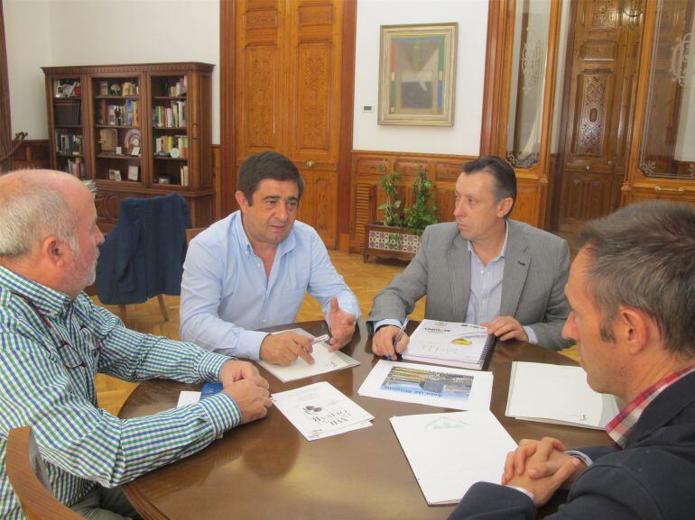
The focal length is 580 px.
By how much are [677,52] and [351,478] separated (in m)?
5.00

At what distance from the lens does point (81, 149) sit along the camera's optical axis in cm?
791

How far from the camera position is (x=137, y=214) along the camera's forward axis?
13.3 feet

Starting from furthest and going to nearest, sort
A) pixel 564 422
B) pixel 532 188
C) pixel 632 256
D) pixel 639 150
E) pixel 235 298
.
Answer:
pixel 532 188 > pixel 639 150 > pixel 235 298 > pixel 564 422 > pixel 632 256

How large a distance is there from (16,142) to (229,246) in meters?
6.67

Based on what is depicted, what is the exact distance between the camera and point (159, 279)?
13.9 ft

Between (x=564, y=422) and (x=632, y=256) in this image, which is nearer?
(x=632, y=256)

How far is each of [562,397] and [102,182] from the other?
7409mm

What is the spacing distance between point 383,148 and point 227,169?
2113 millimetres

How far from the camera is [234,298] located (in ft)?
7.27

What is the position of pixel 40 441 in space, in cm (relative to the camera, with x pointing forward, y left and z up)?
(107, 56, -33)

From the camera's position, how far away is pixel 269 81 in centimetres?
708

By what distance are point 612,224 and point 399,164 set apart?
576 centimetres

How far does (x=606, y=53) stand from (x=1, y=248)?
8.06 m

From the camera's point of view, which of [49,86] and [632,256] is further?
[49,86]

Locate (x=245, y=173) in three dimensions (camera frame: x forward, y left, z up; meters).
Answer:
(2.22, 0.39, 0.33)

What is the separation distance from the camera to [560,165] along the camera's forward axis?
8.12m

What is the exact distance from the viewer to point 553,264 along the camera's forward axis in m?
2.24

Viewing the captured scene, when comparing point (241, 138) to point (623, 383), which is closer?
point (623, 383)

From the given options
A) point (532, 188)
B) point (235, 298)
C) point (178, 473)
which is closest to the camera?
point (178, 473)

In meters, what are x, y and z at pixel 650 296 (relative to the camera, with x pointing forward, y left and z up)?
(0.84, -0.44, -0.05)

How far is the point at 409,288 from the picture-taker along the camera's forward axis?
7.65ft

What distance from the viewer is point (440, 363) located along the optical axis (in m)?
1.70
